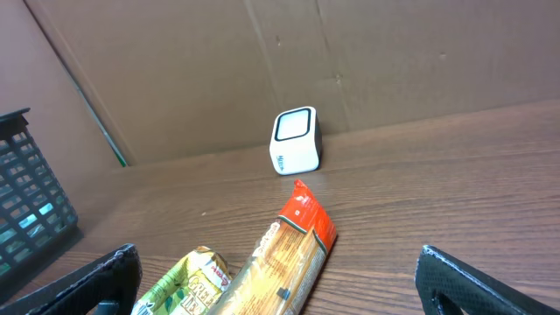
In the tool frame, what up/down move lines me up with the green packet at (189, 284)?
down: 190 millimeters
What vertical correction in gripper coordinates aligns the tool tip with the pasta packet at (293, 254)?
down: 148 millimeters
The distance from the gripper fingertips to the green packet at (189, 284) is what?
264 millimeters
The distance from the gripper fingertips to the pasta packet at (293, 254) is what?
217 millimeters
